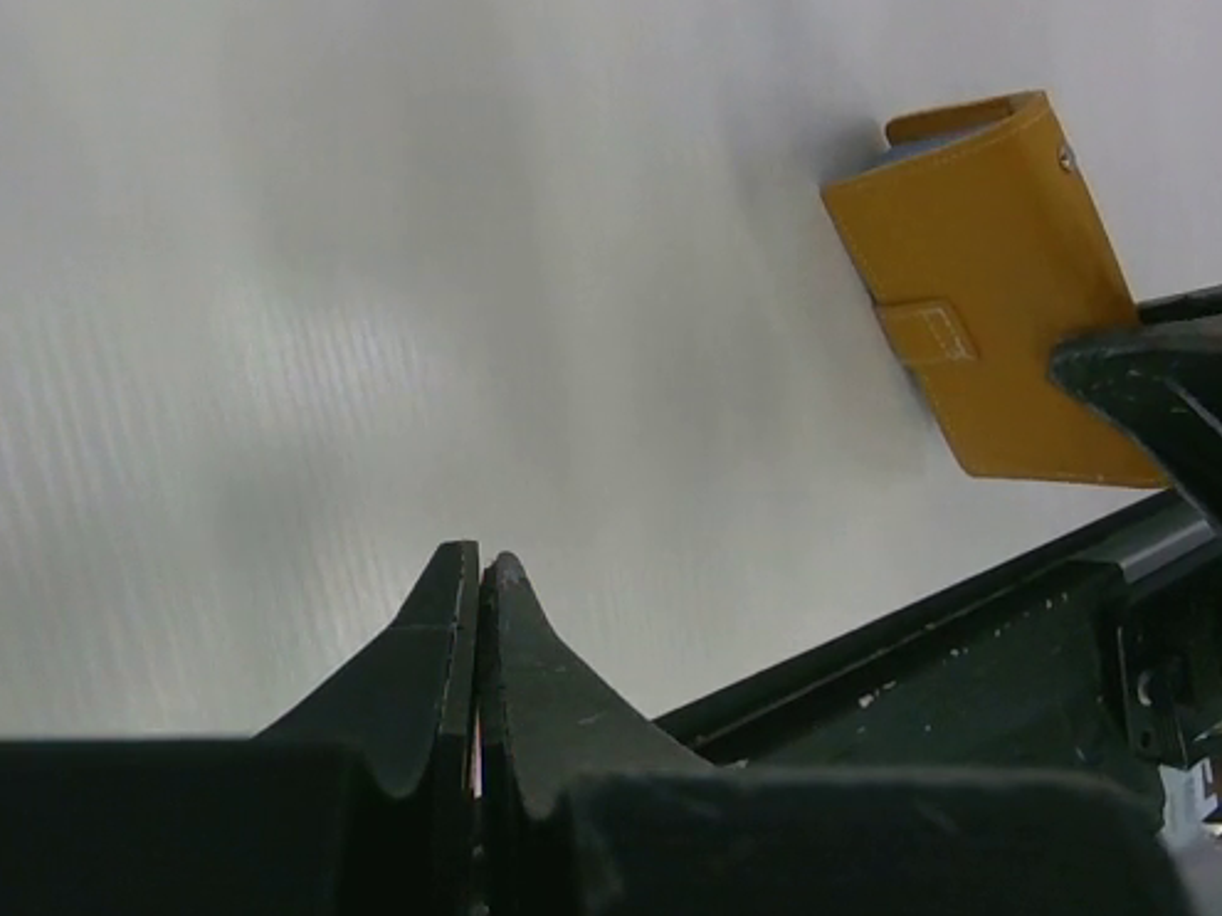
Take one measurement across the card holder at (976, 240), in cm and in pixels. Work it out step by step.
Physical size ≈ 11.4 cm
Edges: (920, 113), (1080, 480)
Size in the image = √((1080 − 920)² + (480 − 113)²) = 400 px
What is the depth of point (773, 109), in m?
0.274
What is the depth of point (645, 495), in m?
0.258
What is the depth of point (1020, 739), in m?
0.341
